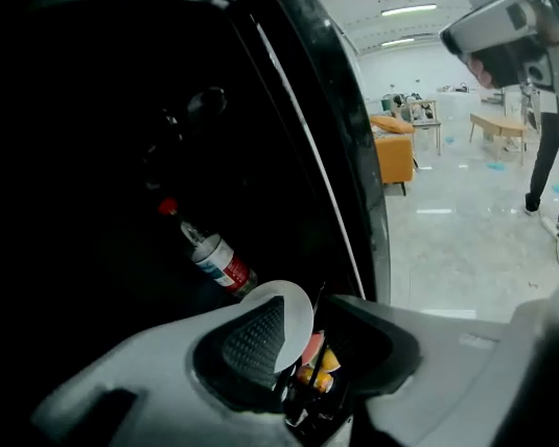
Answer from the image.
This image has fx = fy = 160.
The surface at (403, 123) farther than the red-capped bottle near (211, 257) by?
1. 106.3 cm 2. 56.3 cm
1. 106.3 cm

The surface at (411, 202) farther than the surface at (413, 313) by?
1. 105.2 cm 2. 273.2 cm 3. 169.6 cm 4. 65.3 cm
1. 105.2 cm

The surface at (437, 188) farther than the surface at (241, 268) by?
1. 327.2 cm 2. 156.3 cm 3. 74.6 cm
3. 74.6 cm

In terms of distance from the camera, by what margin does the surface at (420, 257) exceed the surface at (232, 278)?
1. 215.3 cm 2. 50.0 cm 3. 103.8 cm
2. 50.0 cm

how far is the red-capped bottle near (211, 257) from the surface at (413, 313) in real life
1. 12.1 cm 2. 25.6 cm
2. 25.6 cm

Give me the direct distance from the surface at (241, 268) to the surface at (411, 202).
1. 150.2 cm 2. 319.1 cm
1. 150.2 cm

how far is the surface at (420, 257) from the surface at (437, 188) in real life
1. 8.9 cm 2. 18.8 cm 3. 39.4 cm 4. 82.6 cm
4. 82.6 cm

